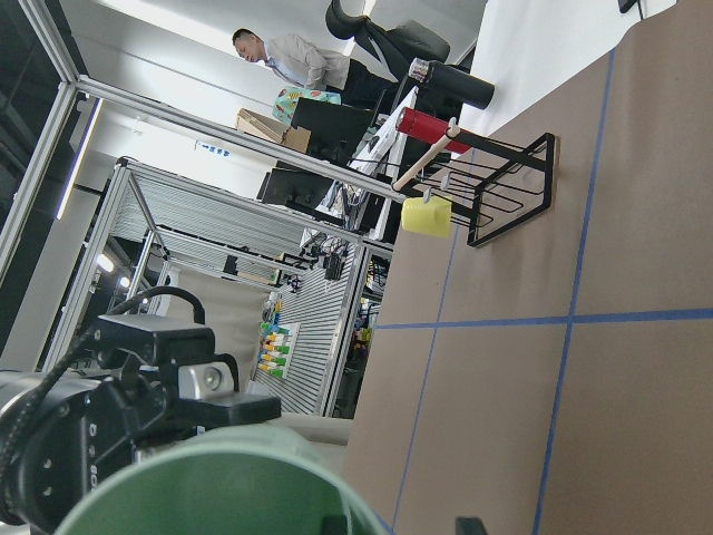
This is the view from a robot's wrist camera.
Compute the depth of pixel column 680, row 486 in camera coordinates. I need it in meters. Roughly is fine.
The depth is 0.45 m.
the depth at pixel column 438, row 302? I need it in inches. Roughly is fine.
42 in or so.
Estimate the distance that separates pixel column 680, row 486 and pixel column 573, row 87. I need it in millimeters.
Around 595 mm.
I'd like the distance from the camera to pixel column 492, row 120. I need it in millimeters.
Approximately 1332 mm.
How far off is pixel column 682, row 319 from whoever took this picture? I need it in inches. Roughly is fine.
The camera is 20 in from pixel column 682, row 319.
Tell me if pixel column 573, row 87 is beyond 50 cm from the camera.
yes
